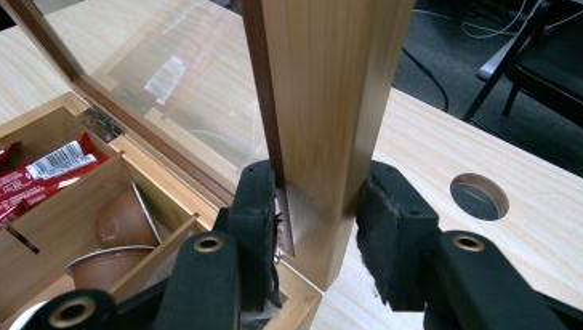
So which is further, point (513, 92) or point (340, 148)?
Point (513, 92).
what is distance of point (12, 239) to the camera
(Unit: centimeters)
18.7cm.
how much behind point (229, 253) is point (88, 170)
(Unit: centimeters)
15.9cm.
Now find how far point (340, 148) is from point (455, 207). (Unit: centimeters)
26.5cm.
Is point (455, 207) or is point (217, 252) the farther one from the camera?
Point (455, 207).
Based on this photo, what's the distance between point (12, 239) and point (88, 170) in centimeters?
5.6cm.
